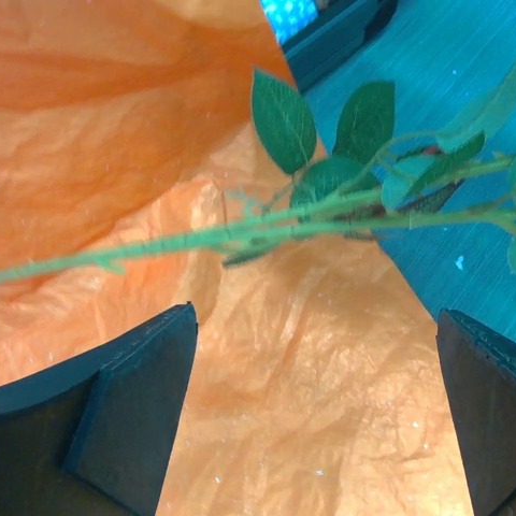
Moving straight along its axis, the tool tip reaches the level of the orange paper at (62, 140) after 0.117 m.
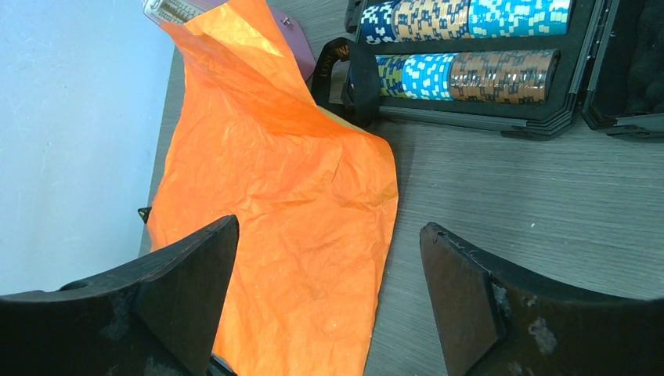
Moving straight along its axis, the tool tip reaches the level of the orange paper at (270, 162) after 0.259 m.
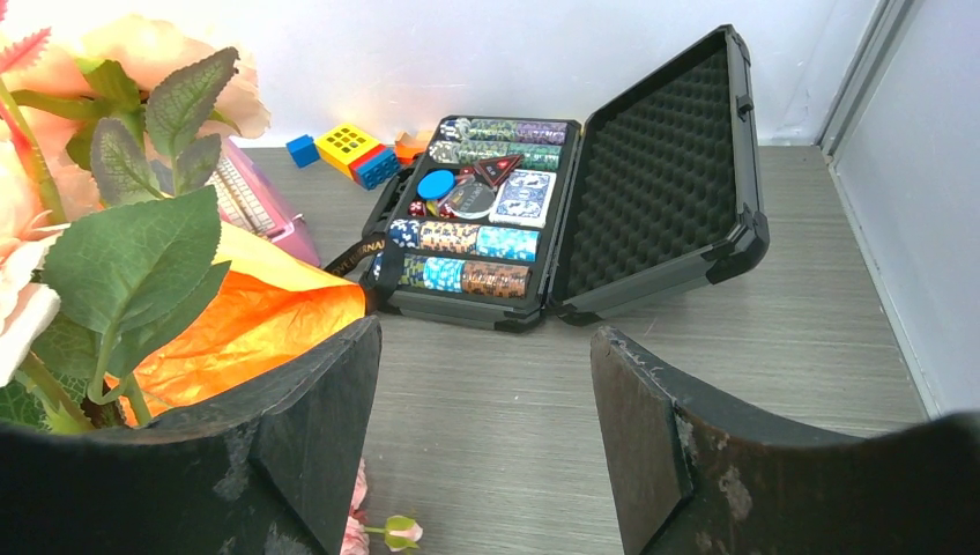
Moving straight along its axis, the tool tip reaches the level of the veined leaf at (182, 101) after 0.045 m.
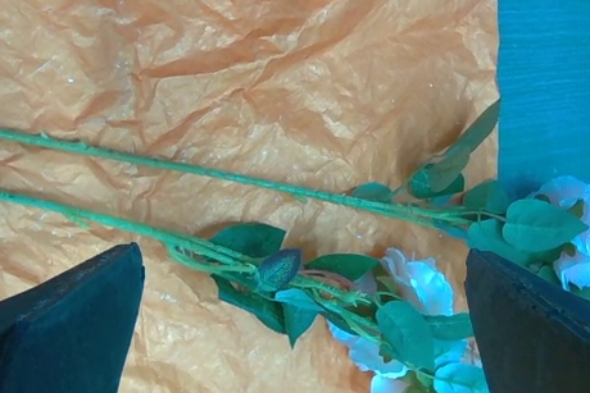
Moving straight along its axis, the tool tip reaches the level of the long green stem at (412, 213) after 0.134 m.
